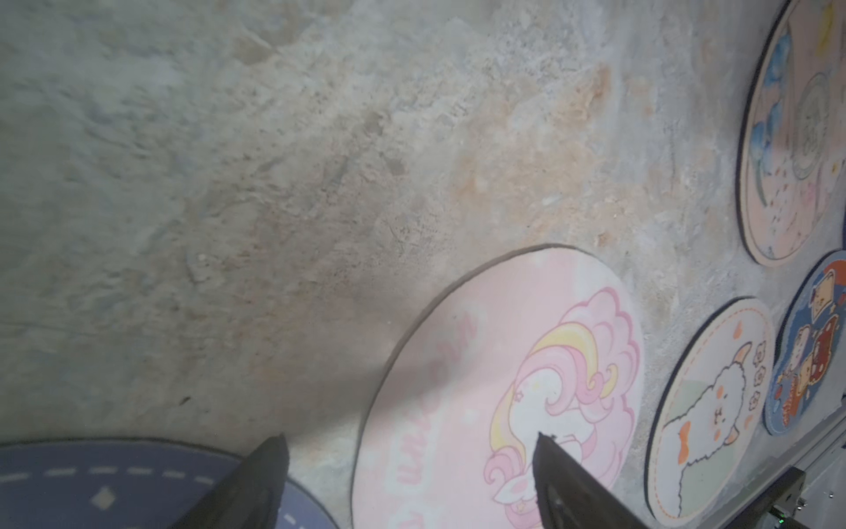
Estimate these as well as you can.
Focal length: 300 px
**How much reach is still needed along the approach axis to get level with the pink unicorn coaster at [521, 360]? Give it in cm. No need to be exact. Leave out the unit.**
4

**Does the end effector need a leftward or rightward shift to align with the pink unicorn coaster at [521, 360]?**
right

